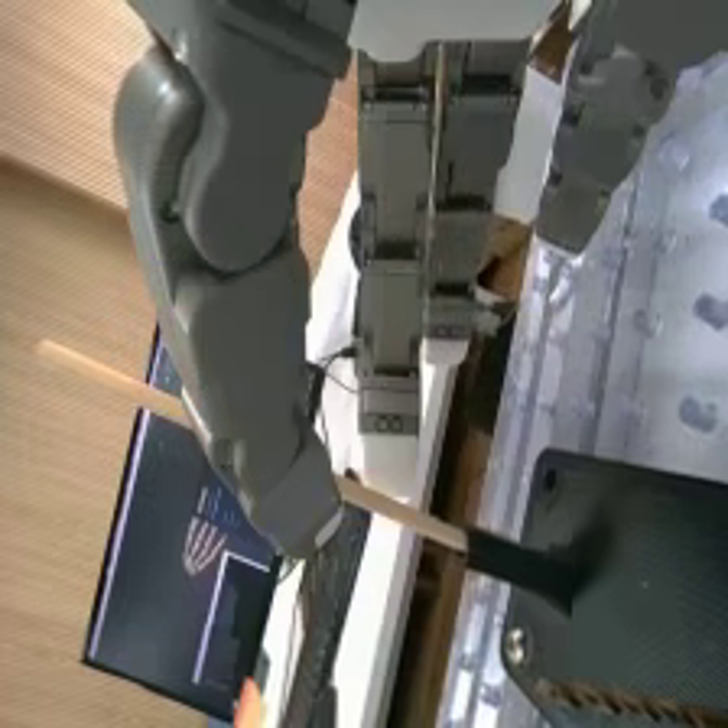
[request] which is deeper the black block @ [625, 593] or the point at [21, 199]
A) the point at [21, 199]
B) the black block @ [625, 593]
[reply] A) the point at [21, 199]
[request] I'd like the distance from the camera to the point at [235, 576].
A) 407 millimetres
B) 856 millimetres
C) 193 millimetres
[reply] B) 856 millimetres
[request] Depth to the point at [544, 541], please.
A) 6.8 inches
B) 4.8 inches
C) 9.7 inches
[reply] A) 6.8 inches
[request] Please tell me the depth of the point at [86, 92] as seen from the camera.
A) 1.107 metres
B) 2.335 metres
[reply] B) 2.335 metres
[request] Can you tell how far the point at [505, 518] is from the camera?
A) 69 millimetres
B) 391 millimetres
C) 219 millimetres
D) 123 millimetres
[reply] C) 219 millimetres
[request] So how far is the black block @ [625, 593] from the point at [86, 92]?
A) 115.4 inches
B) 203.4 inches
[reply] A) 115.4 inches
